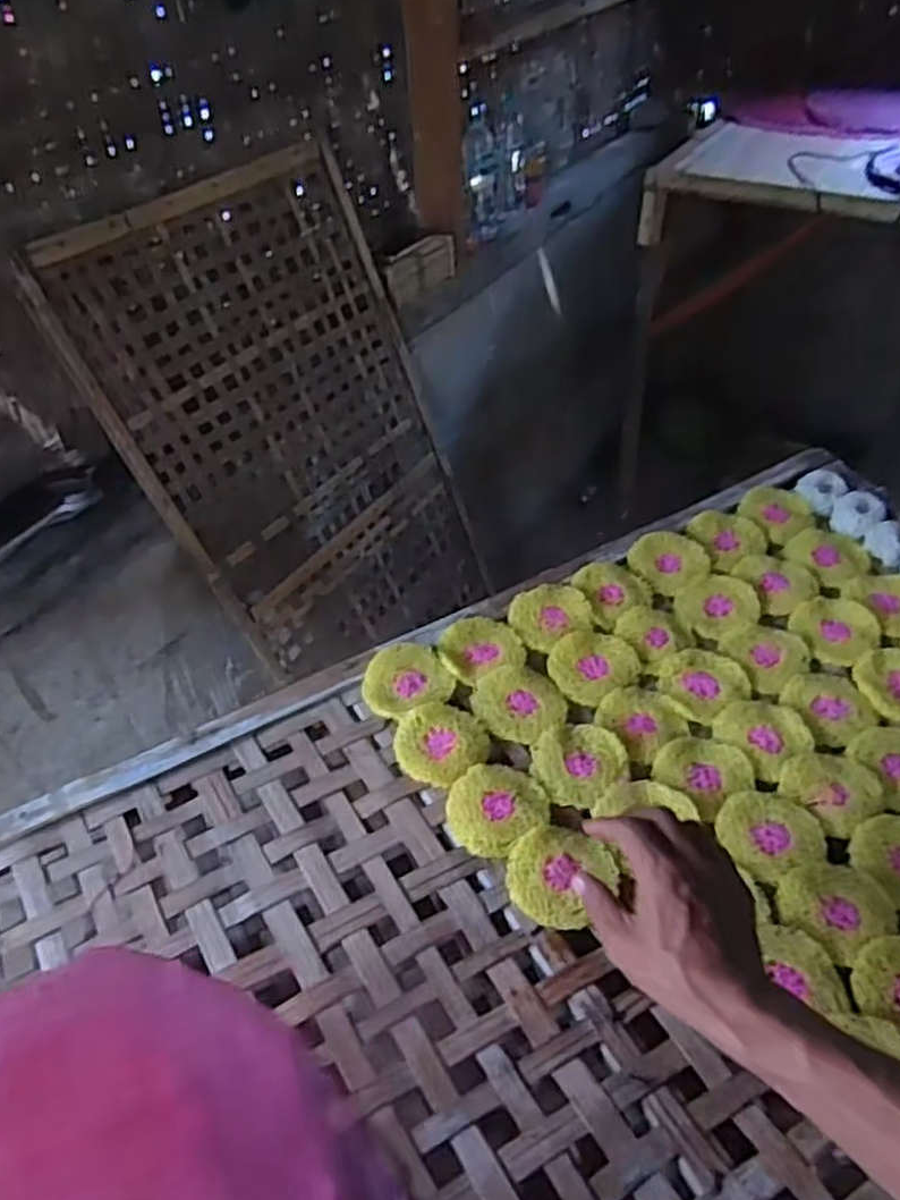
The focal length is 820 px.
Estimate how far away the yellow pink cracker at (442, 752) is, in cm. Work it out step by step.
Endpoints: (392, 746), (491, 746)
Actual span ≈ 8.2 cm
Apparent span = 491 − 392 = 99 px
Depth = focal length × actual span / apparent span = 820 × 8.2 / 99 = 67.9 cm
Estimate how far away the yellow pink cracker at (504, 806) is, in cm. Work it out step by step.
Endpoints: (445, 812), (551, 812)
Actual span ≈ 8.3 cm
Apparent span = 551 − 445 = 106 px
Depth = focal length × actual span / apparent span = 820 × 8.3 / 106 = 64.2 cm
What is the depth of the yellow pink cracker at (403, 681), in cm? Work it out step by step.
Endpoints: (361, 684), (457, 684)
Actual span ≈ 8.6 cm
Apparent span = 457 − 361 = 96 px
Depth = focal length × actual span / apparent span = 820 × 8.6 / 96 = 73.5 cm
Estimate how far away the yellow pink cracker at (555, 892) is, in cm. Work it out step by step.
Endpoints: (505, 878), (621, 878)
Actual span ≈ 8.5 cm
Apparent span = 621 − 505 = 116 px
Depth = focal length × actual span / apparent span = 820 × 8.5 / 116 = 60.1 cm
